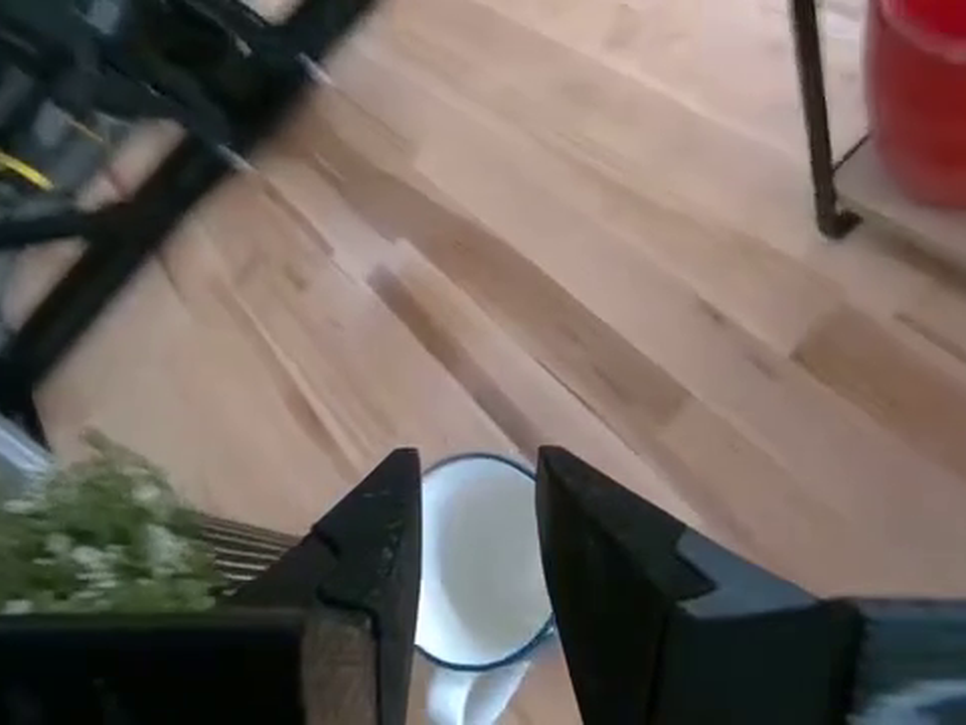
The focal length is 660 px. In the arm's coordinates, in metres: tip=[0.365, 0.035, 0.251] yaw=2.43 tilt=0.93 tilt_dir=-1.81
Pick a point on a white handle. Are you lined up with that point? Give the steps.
White handle: at (469, 695)
Going straight down, the gripper lands at: (721, 599)
Gap right in the image ~ -0.127 m
Gap up in the image ~ -0.042 m
Image right, in the arm's axes = (cos(yaw), sin(yaw)) = (cos(2.43), sin(2.43)) = (-0.757, 0.653)
Image up, in the arm's axes = (-sin(yaw), cos(yaw)) = (-0.653, -0.757)
Move = gap right * image right + gap up * image up = -0.127 * (-0.757, 0.653) + (-0.042) * (-0.653, -0.757) = (0.124, -0.051) m
Target = tip + move = (0.365, 0.035) + (0.124, -0.051) = (0.489, -0.016) m
Distance to move = sqrt(0.124**2 + (-0.051)**2) = 0.134 m
Lined up (within 0.02 m)? 0.134 >= 0.02, so no
